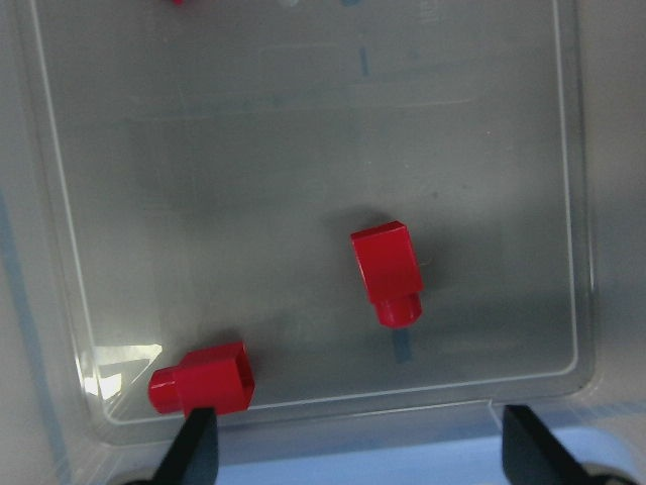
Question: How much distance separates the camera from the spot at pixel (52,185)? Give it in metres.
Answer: Its depth is about 0.237 m.

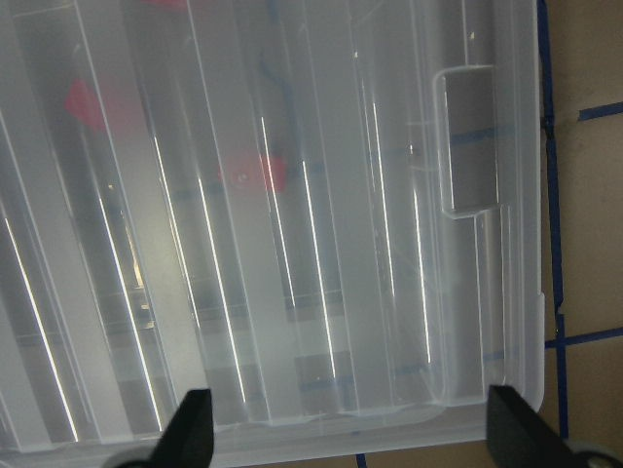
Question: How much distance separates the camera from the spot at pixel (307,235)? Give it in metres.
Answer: Its depth is about 0.338 m.

